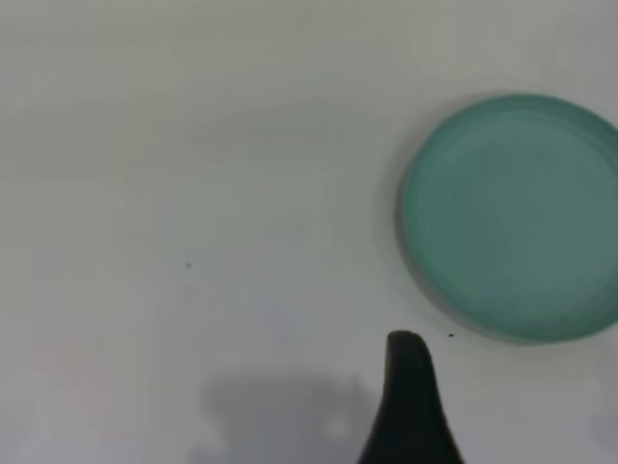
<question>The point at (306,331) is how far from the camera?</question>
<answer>around 45 cm</answer>
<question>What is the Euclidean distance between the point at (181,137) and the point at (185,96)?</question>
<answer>around 4 cm</answer>
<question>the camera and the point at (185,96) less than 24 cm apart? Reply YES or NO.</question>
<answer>NO</answer>
